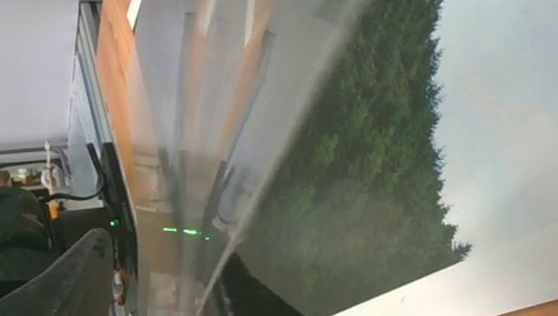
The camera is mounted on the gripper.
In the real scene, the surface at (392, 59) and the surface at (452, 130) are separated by 3.2 centimetres, point to point.
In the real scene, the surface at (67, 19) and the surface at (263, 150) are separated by 52.9 centimetres, point to point.
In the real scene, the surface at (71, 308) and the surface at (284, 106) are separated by 16.7 centimetres, point to point.
